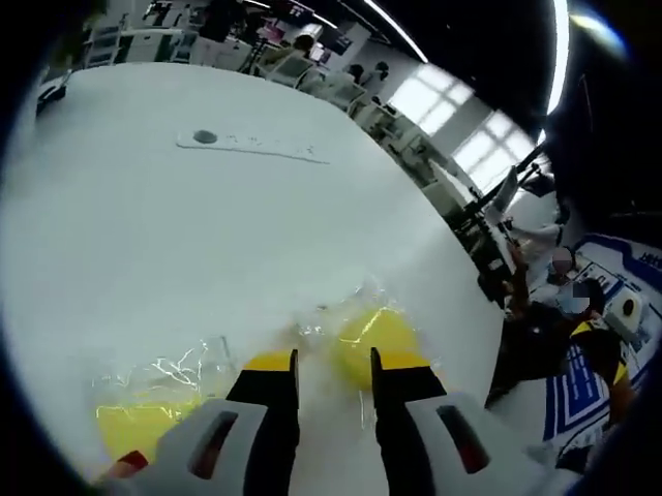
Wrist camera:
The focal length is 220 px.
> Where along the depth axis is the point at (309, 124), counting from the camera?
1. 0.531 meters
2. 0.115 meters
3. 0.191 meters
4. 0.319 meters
1
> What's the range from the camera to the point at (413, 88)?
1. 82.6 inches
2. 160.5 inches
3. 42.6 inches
2
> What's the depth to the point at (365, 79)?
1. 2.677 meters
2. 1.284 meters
1
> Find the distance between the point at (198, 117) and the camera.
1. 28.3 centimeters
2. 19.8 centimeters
1
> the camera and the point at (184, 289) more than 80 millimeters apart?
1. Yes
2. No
1
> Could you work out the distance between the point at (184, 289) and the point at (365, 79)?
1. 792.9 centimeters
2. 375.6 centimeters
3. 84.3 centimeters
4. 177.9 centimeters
2
